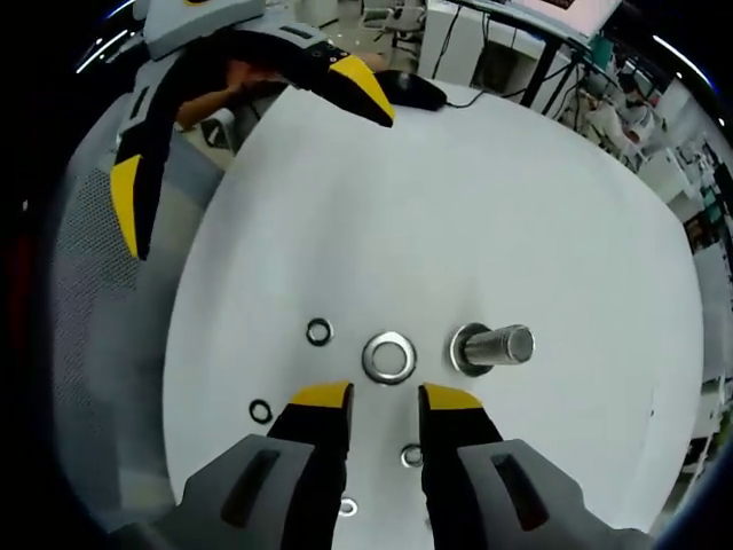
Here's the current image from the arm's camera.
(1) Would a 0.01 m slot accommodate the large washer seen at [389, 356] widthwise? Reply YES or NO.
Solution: NO
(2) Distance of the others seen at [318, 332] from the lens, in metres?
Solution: 0.157 m
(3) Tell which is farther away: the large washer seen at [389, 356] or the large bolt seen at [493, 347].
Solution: The large washer
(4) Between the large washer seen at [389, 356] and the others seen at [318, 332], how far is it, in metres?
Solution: 0.050 m
